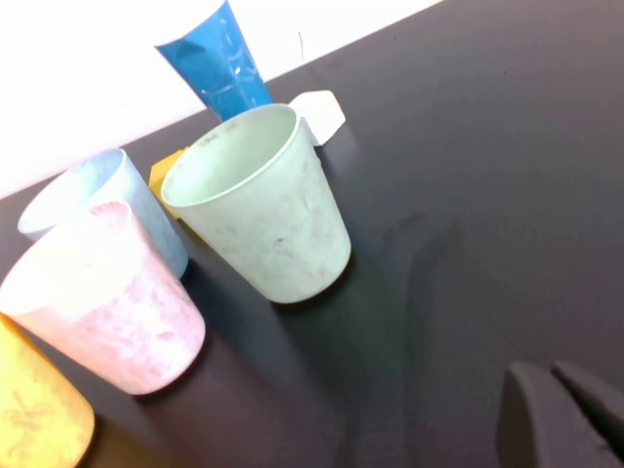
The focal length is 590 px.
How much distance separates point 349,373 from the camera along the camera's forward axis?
25.7 cm

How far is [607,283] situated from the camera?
231mm

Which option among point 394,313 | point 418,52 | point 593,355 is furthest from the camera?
point 418,52

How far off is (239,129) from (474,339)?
6.30 inches

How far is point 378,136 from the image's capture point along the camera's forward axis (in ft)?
1.279

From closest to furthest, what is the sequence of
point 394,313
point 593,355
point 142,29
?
point 593,355, point 394,313, point 142,29

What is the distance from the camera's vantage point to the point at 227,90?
0.337m

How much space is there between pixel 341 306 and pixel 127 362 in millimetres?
108

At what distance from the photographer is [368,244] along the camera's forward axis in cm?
31.5

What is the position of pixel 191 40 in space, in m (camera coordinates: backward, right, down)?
(-0.311, -0.059, -0.105)

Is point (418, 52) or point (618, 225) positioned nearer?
point (618, 225)

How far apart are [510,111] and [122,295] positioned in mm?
236

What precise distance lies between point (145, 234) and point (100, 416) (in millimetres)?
104

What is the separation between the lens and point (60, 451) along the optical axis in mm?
283

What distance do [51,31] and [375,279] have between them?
0.492 m

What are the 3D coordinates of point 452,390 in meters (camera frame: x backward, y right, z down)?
(-0.229, 0.057, 0.058)

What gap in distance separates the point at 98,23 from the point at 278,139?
15.44 inches

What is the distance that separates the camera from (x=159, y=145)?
62.1cm

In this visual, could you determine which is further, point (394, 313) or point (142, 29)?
point (142, 29)

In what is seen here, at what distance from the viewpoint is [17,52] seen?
2.065 ft

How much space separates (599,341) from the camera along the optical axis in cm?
21.6

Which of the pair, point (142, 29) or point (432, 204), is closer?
point (432, 204)

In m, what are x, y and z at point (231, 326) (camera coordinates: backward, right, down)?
(-0.319, -0.039, 0.046)
